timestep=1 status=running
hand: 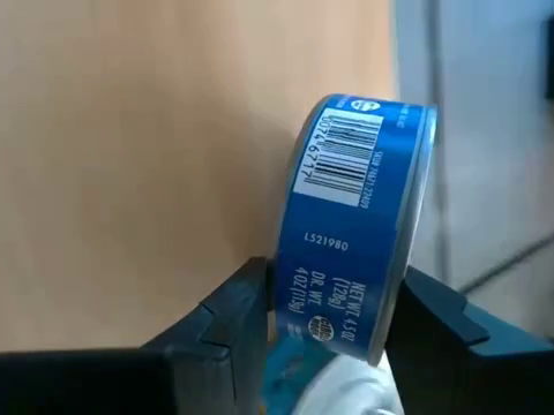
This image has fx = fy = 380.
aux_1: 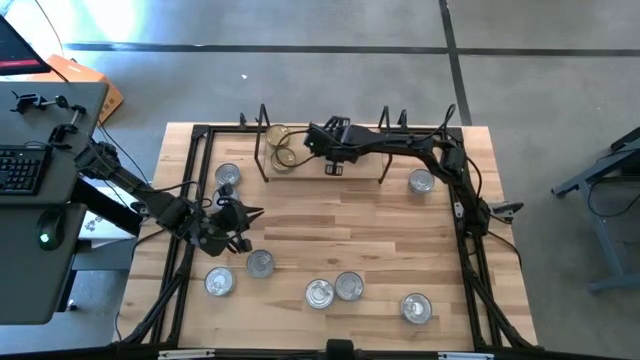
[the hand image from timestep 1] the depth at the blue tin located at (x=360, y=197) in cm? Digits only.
8.1
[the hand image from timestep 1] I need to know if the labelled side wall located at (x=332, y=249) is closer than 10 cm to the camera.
yep
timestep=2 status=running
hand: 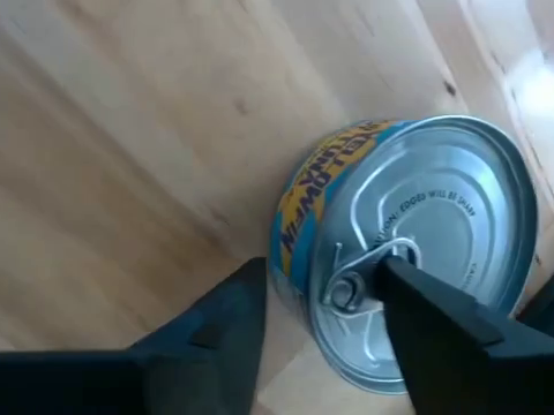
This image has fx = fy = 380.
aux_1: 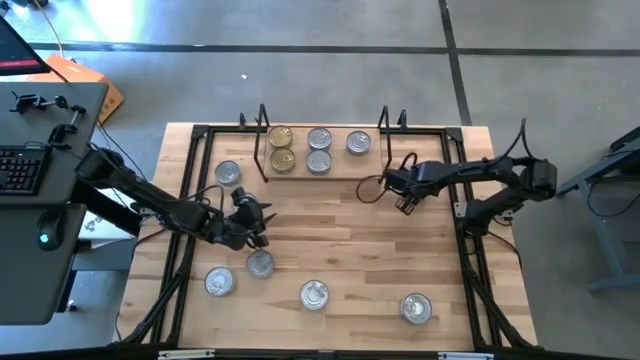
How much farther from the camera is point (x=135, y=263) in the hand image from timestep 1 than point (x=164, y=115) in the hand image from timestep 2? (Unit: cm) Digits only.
2.4
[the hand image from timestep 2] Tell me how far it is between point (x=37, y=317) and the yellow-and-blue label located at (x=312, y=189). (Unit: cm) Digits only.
8.4
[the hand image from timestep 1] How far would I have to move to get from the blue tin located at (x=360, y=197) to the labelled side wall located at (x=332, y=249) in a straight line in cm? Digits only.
1.3
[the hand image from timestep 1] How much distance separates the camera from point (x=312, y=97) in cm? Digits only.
16.0
